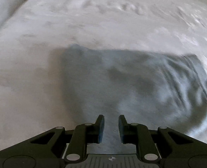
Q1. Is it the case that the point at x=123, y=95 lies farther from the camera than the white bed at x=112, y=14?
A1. No

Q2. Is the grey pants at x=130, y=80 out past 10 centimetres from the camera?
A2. Yes

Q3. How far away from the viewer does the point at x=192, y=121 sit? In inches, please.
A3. 7.9

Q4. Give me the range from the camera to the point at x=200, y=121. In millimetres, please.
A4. 201

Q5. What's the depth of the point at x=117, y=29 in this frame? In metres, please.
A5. 0.346

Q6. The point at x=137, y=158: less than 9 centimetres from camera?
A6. Yes

